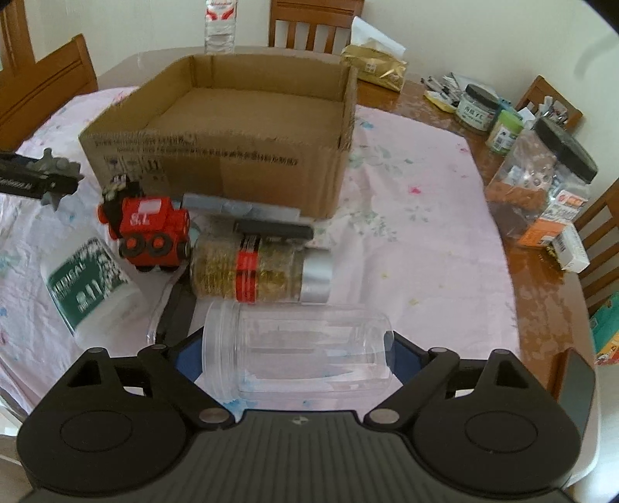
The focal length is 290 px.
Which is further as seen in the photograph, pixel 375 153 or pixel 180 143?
pixel 375 153

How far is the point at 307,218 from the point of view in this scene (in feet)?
0.823

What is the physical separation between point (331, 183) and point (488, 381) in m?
0.180

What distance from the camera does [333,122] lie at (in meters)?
0.330

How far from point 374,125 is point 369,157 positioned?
0.285 feet

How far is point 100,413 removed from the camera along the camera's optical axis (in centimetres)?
4.7

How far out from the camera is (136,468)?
0.115 ft

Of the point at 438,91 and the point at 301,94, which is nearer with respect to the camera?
the point at 301,94

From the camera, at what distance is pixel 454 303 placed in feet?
0.730

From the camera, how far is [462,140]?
0.385 meters

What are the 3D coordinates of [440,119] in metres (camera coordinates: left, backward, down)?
(-0.246, -0.421, -0.258)

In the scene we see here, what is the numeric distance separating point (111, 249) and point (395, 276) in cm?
24.9

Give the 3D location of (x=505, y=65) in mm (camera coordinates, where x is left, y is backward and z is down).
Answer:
(-966, -846, -944)

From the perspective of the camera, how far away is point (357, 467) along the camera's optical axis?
0.041 metres

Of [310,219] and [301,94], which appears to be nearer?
[310,219]

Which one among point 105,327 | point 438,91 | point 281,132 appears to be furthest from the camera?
point 438,91

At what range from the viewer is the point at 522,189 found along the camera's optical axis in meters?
0.262

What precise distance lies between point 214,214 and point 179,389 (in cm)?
15.1

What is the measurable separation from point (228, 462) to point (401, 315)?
0.635 ft

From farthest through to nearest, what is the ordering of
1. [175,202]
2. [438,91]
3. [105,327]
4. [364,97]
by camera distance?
1. [438,91]
2. [364,97]
3. [175,202]
4. [105,327]

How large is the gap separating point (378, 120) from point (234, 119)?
0.672 ft

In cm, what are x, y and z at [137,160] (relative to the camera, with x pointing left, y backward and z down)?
(14.4, -21.2, -9.2)

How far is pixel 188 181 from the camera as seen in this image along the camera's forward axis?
228 millimetres
